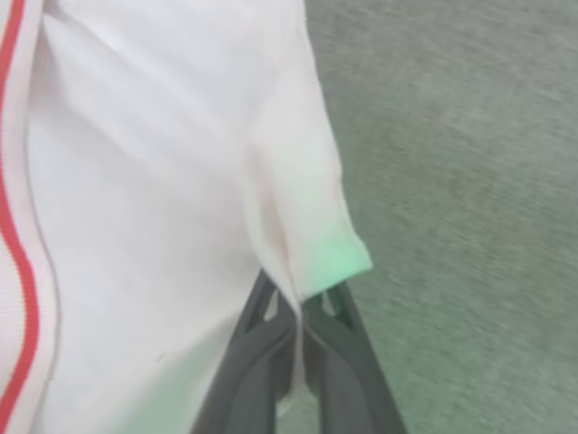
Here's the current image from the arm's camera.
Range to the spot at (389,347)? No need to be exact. 15 centimetres.
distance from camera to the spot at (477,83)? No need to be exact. 15 centimetres.
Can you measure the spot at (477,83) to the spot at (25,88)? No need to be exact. 14 centimetres.
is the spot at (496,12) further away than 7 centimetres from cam Yes.
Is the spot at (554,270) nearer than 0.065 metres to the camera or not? No.
